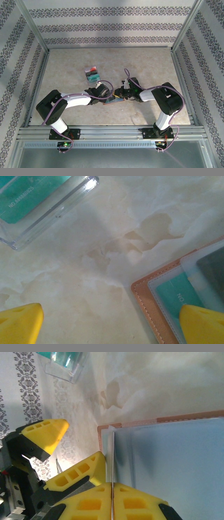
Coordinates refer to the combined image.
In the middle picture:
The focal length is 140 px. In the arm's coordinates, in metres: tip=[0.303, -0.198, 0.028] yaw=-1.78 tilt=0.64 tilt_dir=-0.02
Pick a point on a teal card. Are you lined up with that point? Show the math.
Teal card: at (176, 293)
Going straight down, the gripper lands at: (113, 307)
Offset right in the image ≈ 0.047 m
Offset up in the image ≈ 0.012 m
Image right, in the arm's axes = (cos(yaw), sin(yaw)) = (cos(-1.78), sin(-1.78)) = (-0.208, -0.978)
Image up, in the arm's axes = (-sin(yaw), cos(yaw)) = (0.978, -0.208)
Move = offset right · image right + offset up · image up = 0.047 · (-0.208, -0.978) + 0.012 · (0.978, -0.208) = (0.002, -0.048) m
Target = tip + move = (0.303, -0.198) + (0.002, -0.048) = (0.305, -0.246) m
Length of the move = √(0.002² + (-0.048)²) = 0.048 m
Lined up (within 0.02 m)? 0.048 ≥ 0.02, so no
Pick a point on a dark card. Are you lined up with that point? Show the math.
Dark card: at (213, 268)
Going straight down, the gripper lands at: (113, 307)
Offset right in the image ≈ 0.071 m
Offset up in the image ≈ 0.028 m
Image right, in the arm's axes = (cos(yaw), sin(yaw)) = (cos(-1.78), sin(-1.78)) = (-0.208, -0.978)
Image up, in the arm's axes = (-sin(yaw), cos(yaw)) = (0.978, -0.208)
Move = offset right · image right + offset up · image up = 0.071 · (-0.208, -0.978) + 0.028 · (0.978, -0.208) = (0.013, -0.075) m
Target = tip + move = (0.303, -0.198) + (0.013, -0.075) = (0.316, -0.273) m
Length of the move = √(0.013² + (-0.075)²) = 0.076 m
Lined up (within 0.02 m)? 0.076 ≥ 0.02, so no
